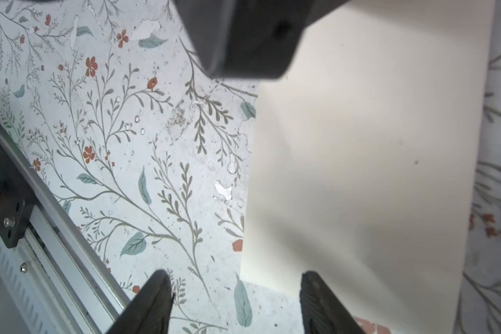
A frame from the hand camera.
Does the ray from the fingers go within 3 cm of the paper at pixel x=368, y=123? No.
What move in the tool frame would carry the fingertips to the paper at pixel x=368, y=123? Right: 6.9 cm / up: 4.1 cm / forward: 5.4 cm.
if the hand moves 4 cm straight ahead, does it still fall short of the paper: Yes.
